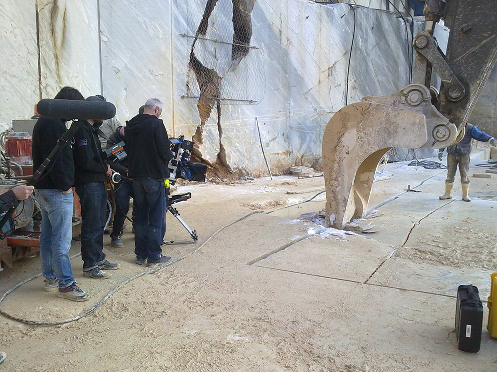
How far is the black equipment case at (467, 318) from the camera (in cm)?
242.2
